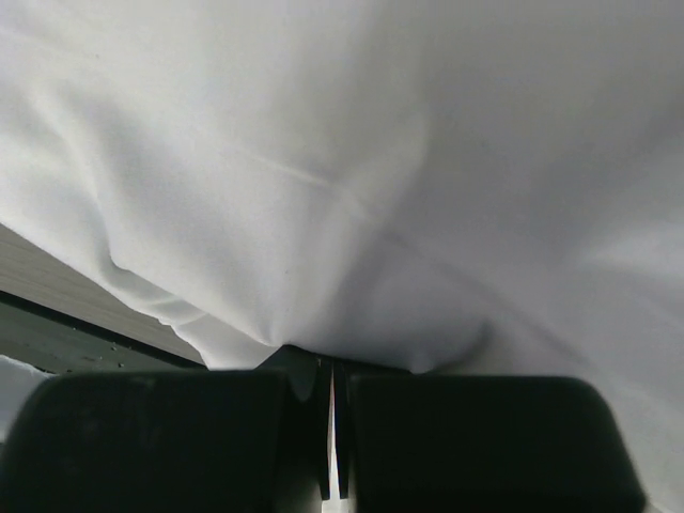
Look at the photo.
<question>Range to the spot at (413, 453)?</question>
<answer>It's about 3.0 cm away.</answer>
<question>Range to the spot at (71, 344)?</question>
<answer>It's about 34.1 cm away.</answer>
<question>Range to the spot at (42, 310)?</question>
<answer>It's about 31.3 cm away.</answer>
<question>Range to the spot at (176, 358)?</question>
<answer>It's about 32.0 cm away.</answer>
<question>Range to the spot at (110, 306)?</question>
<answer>It's about 28.1 cm away.</answer>
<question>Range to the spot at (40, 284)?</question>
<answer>It's about 28.3 cm away.</answer>
